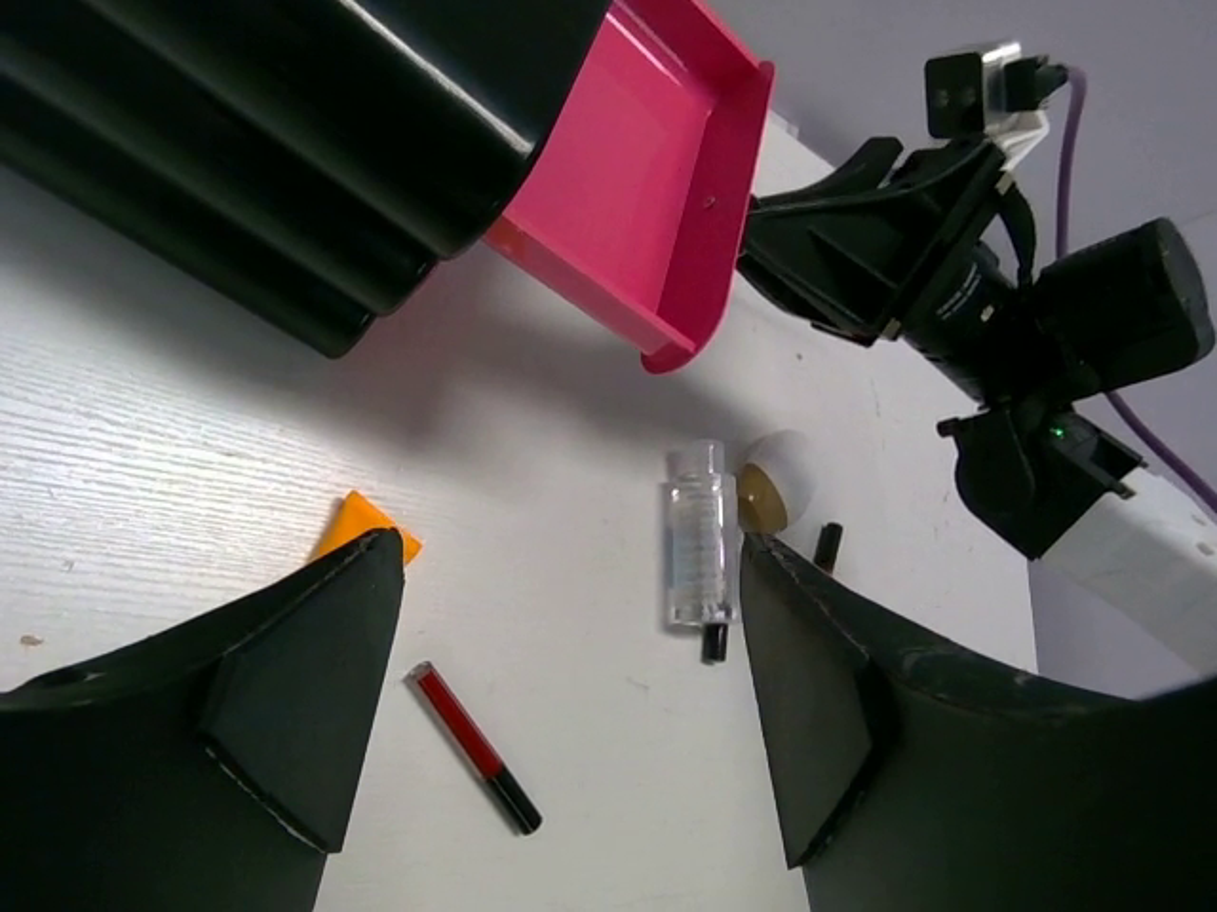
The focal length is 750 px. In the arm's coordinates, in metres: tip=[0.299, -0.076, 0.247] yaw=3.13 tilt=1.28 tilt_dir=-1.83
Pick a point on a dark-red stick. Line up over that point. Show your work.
Dark-red stick: pixel (476, 747)
Where the gripper would land: (245, 626)
Offset right in the image ≈ 0.113 m
Offset up in the image ≈ -0.052 m
Image right, in the arm's axes = (cos(yaw), sin(yaw)) = (cos(3.13), sin(3.13)) = (-1.000, 0.012)
Image up, in the arm's axes = (-sin(yaw), cos(yaw)) = (-0.012, -1.000)
Move = offset right * image right + offset up * image up = 0.113 * (-1.000, 0.012) + (-0.052) * (-0.012, -1.000) = (-0.112, 0.053) m
New position = tip + move = (0.299, -0.076) + (-0.112, 0.053) = (0.187, -0.023) m
Distance to move = sqrt((-0.112)^2 + 0.053^2) = 0.124 m
Lined up before moving (within 0.02 m)? 0.124 >= 0.02, so no
